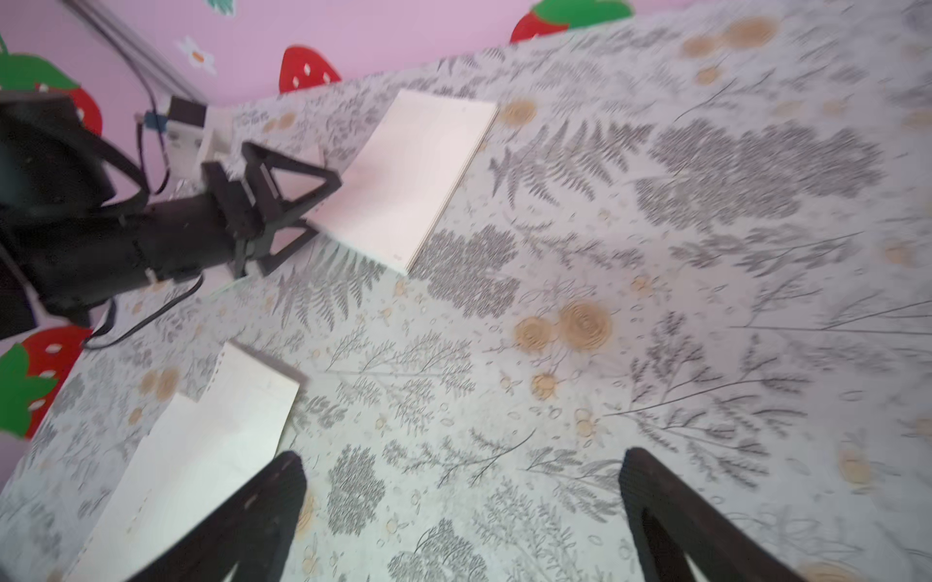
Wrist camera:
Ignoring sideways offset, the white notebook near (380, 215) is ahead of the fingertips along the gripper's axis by 319 millimetres.
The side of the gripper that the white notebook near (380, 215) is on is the left.
